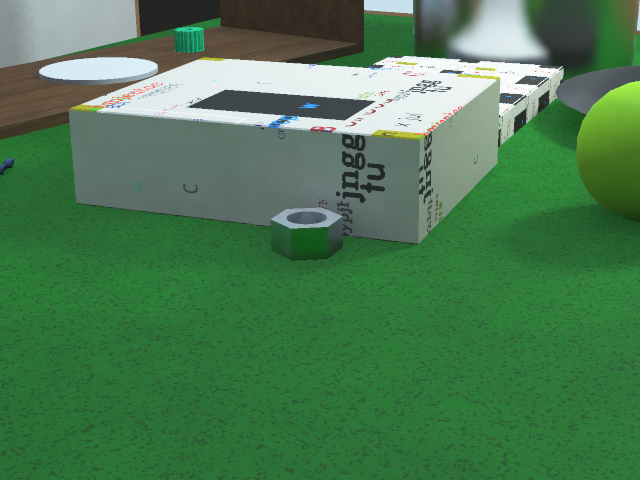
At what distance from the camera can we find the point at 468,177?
0.698m

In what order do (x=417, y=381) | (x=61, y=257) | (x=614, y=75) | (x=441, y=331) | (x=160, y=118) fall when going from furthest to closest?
(x=614, y=75), (x=160, y=118), (x=61, y=257), (x=441, y=331), (x=417, y=381)

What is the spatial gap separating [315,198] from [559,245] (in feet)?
0.424

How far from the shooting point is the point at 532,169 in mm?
749

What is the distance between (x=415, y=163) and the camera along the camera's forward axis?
0.605m

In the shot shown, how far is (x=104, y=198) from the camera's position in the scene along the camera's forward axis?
0.684m

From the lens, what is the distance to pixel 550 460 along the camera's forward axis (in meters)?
0.409

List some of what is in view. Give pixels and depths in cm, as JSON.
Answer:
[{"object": "gear", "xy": [189, 39], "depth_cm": 109.6}, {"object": "box", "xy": [290, 144], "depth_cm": 62.8}]

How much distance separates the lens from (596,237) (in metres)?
0.626

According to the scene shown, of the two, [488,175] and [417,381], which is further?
[488,175]

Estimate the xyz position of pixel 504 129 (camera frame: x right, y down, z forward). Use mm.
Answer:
(125, -75, 810)

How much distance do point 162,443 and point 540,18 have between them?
25.05 inches

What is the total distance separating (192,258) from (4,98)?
1.265ft

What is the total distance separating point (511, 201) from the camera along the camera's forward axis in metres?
0.687

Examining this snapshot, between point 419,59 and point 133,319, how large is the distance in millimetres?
519

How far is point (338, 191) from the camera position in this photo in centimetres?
62.6

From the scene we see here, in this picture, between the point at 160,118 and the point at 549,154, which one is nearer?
the point at 160,118

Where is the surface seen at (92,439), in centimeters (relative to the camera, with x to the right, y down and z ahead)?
(-8.1, 7.1, 42.7)
